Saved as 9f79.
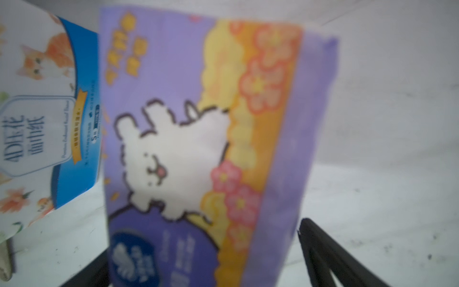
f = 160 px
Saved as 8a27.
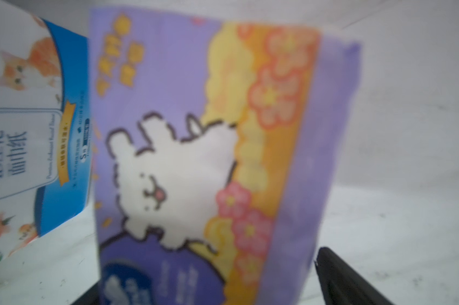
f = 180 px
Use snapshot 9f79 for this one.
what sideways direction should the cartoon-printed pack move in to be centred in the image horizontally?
right
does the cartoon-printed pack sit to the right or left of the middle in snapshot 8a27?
left
